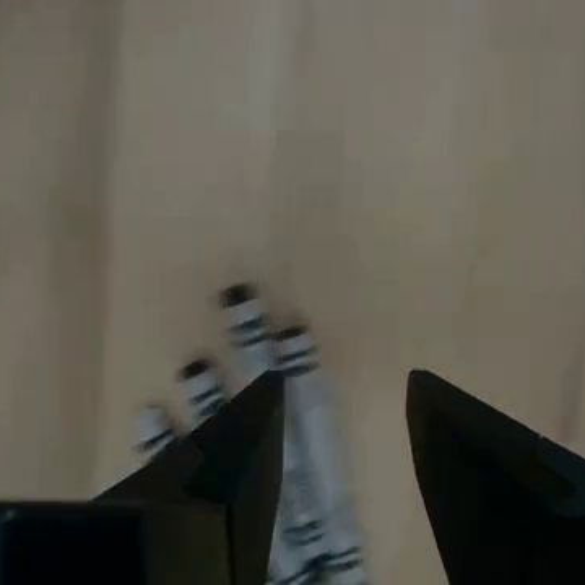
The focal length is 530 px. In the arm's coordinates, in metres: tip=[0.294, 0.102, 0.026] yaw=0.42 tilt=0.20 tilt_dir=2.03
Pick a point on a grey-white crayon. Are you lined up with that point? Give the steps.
Grey-white crayon: pixel (307, 397)
Where the gripper would land: (340, 342)
Error right in the picture ≈ -0.008 m
Error up in the picture ≈ -0.014 m
Picture right, in the arm's axes = (cos(yaw), sin(yaw)) = (cos(0.42), sin(0.42)) = (0.913, 0.408)
Picture up, in the arm's axes = (-sin(yaw), cos(yaw)) = (-0.408, 0.913)
Move = error right * picture right + error up * picture up = -0.008 * (0.913, 0.408) + (-0.014) * (-0.408, 0.913) = (-0.002, -0.016) m
Goal = tip + move = (0.294, 0.102) + (-0.002, -0.016) = (0.292, 0.086) m
Length of the move = sqrt((-0.002)^2 + (-0.016)^2) = 0.016 m
Lined up (within 0.02 m)? 0.016 < 0.02, so yes
